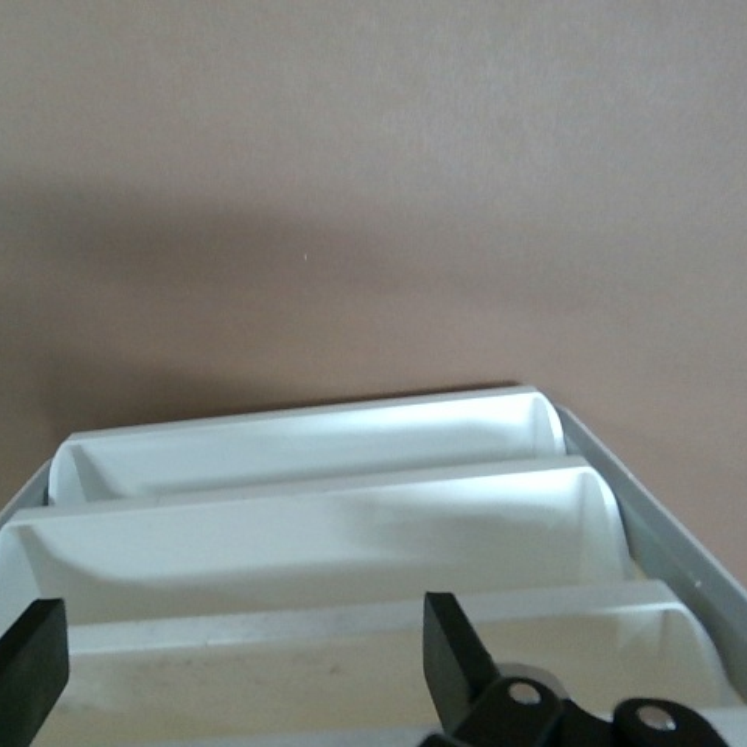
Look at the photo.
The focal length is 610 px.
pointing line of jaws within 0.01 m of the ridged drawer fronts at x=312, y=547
no

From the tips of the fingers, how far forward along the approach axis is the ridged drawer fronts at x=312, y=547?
roughly 0.090 m

